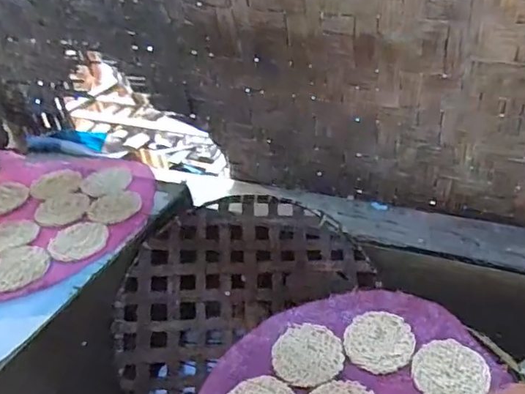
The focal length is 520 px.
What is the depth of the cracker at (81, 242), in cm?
74.0
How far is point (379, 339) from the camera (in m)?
0.591
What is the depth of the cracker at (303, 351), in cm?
58.6
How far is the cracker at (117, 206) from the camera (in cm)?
81.1
